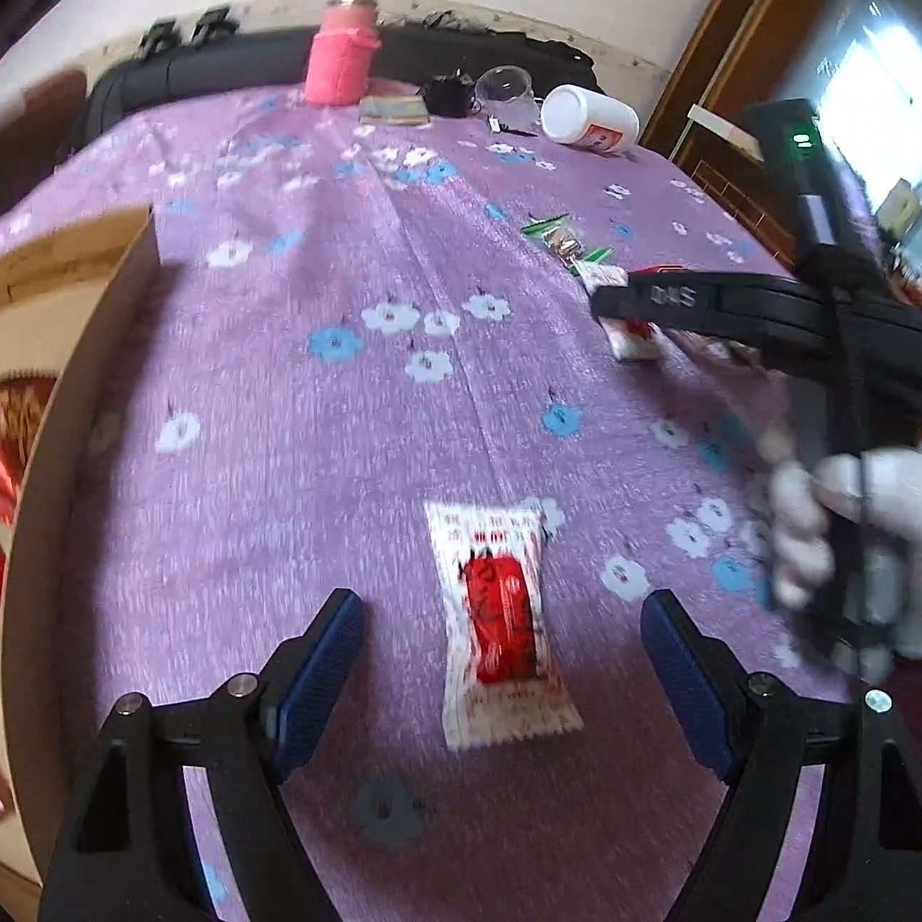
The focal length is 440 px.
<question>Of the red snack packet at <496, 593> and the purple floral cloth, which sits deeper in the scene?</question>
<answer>The purple floral cloth</answer>
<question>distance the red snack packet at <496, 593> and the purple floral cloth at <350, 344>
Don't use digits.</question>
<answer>Five inches</answer>
